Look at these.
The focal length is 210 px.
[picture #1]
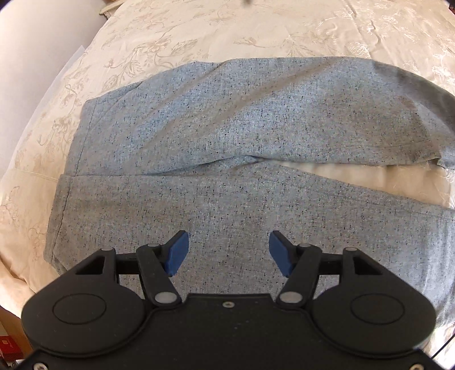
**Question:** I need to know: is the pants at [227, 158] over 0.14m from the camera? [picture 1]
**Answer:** Yes.

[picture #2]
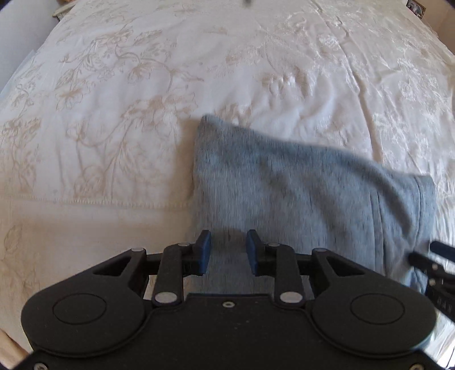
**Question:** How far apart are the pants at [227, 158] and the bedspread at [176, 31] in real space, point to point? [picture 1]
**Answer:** 0.398m.

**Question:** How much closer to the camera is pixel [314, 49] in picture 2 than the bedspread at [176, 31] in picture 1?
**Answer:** 0.098m.

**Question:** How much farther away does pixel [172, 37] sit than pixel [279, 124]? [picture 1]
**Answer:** 0.138m.

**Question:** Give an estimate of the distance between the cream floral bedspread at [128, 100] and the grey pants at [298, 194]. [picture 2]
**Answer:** 0.244m.

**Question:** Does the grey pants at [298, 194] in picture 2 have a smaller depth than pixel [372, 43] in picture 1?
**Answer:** Yes.

